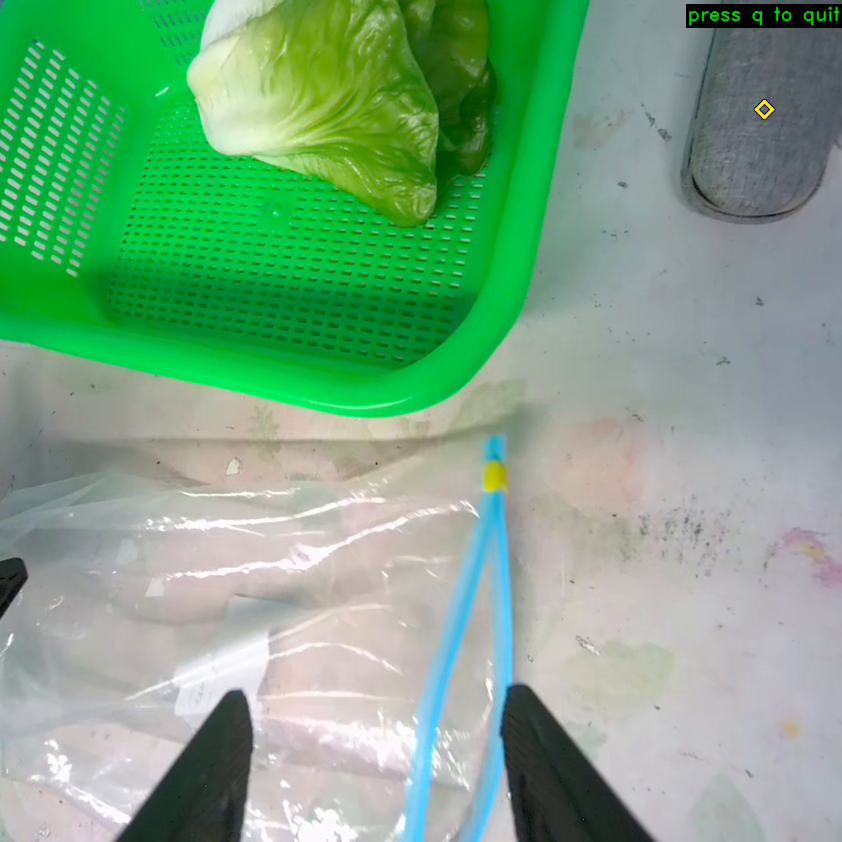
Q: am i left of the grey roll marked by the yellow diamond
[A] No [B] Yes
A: [B] Yes
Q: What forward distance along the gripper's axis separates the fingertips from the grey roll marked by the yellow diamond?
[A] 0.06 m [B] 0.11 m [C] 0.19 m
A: [C] 0.19 m
